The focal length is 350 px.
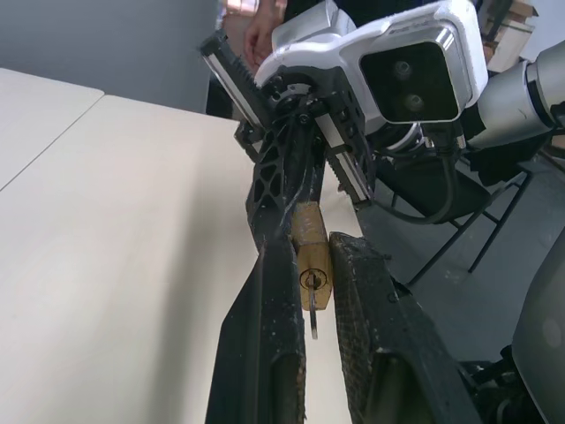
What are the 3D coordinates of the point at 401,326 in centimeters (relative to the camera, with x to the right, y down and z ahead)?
(2.1, 2.0, 6.1)

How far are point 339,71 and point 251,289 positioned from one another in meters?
0.115

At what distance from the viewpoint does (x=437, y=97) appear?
0.475ft

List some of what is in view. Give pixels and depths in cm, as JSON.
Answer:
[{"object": "key", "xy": [314, 309], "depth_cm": 10.0}]

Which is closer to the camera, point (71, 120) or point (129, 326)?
point (129, 326)

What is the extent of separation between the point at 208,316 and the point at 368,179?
16.1 cm

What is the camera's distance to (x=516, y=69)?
26.9 cm

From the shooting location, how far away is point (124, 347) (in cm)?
22.7

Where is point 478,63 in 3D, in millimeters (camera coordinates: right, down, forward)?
(80, -63, 142)

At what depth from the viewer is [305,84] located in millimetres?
155

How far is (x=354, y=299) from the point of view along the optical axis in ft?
0.228

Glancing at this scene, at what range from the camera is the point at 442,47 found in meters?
0.128

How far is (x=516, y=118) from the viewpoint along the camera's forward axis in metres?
0.267

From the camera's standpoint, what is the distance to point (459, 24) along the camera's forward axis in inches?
5.05

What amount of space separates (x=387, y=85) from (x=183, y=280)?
0.214 meters

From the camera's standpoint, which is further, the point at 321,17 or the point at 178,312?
the point at 178,312

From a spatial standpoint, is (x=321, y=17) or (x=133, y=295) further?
(x=133, y=295)

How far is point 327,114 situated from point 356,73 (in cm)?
2.2
